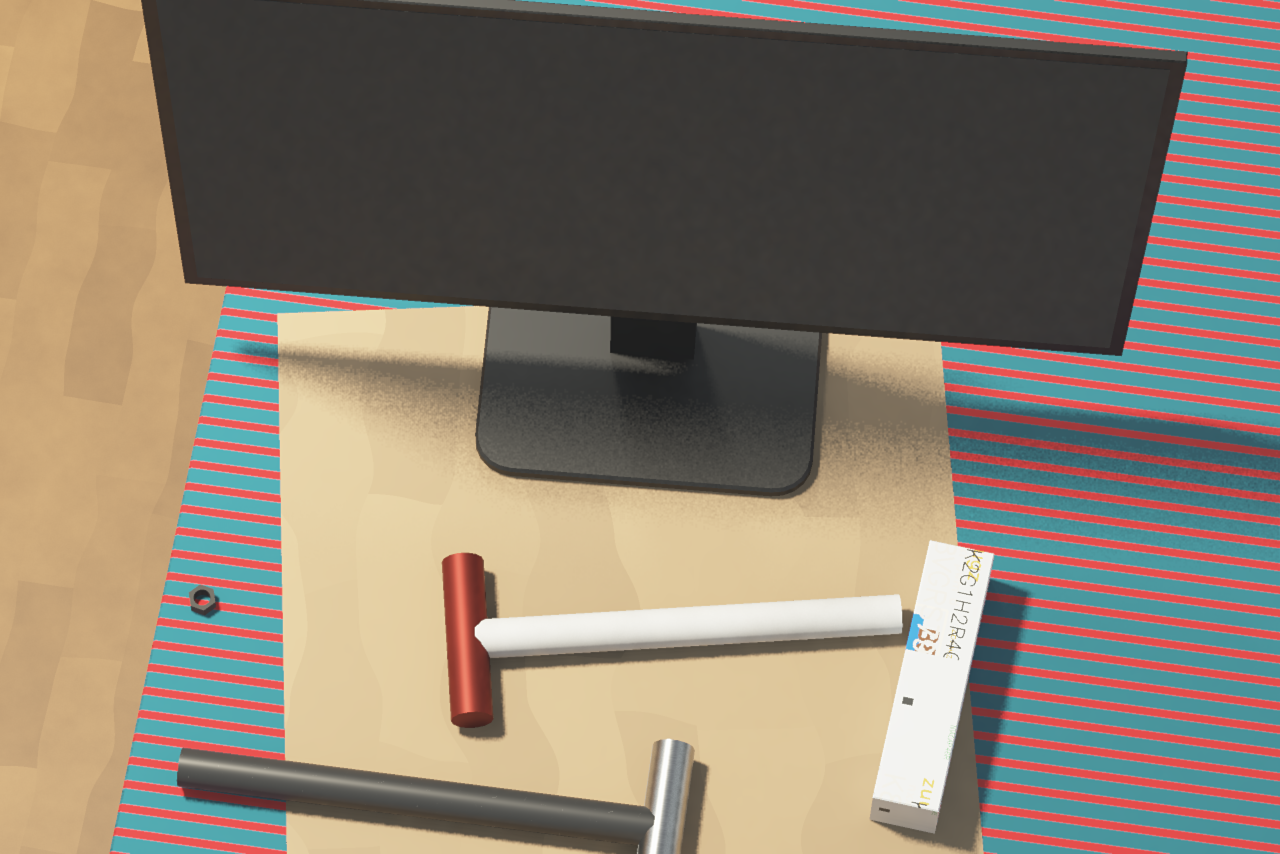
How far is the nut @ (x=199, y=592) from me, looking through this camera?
About 10.2 ft
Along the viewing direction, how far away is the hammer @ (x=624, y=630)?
About 10.1 ft
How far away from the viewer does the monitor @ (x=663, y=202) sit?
About 9.8 ft
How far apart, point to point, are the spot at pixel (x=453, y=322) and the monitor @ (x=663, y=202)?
About 0.9 ft
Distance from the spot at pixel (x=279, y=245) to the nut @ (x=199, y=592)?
About 0.8 ft
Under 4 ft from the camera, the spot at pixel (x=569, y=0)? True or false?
False
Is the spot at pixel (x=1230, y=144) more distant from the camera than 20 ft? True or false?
False
